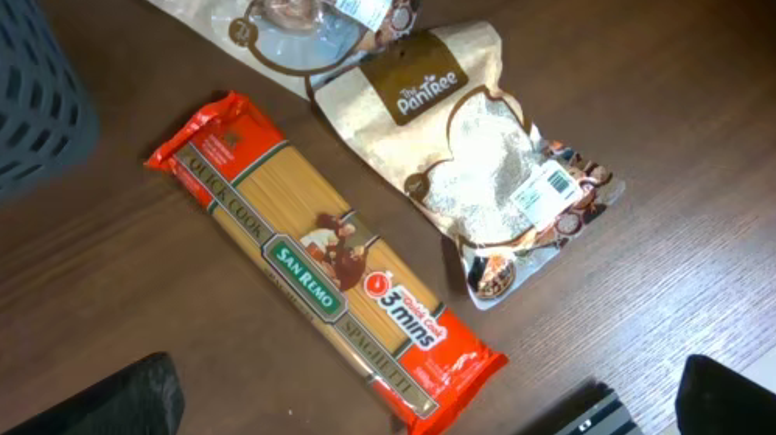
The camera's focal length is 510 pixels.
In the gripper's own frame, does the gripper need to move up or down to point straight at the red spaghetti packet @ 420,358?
Down
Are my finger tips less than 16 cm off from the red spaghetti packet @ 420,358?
Nope
